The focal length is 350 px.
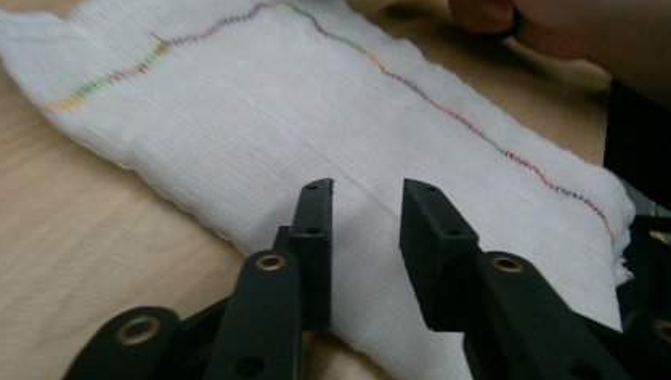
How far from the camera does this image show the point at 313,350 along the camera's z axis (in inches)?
3.71

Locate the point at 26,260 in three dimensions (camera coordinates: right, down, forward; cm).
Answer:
(-7.9, 1.8, 8.7)

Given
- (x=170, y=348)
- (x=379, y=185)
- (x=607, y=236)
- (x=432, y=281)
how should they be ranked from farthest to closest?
(x=607, y=236) > (x=379, y=185) > (x=432, y=281) > (x=170, y=348)

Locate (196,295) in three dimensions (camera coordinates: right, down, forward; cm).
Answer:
(-3.8, 2.9, 9.5)

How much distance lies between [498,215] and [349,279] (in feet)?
0.233

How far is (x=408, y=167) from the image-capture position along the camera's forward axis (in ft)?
0.431

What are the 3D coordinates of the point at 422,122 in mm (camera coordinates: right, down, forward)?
(39, -30, 155)

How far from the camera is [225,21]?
0.142 metres

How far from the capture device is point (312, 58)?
15.0 cm

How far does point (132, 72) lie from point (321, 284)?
87 mm

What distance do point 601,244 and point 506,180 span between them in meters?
0.043

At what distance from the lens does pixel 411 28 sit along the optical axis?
0.207 metres

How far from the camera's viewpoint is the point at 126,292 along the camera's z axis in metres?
0.090

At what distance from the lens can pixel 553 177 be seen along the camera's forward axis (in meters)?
0.159

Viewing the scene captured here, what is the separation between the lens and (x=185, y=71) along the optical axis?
115 millimetres

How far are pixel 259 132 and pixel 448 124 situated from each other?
0.093 m

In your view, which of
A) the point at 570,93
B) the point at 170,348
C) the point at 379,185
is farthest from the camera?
the point at 570,93

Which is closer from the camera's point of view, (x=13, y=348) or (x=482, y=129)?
(x=13, y=348)

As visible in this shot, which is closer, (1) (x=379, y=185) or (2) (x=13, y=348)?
(2) (x=13, y=348)

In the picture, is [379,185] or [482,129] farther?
[482,129]

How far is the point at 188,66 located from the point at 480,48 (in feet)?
0.597

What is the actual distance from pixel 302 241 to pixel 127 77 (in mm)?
77

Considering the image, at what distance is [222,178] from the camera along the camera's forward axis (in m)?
0.096
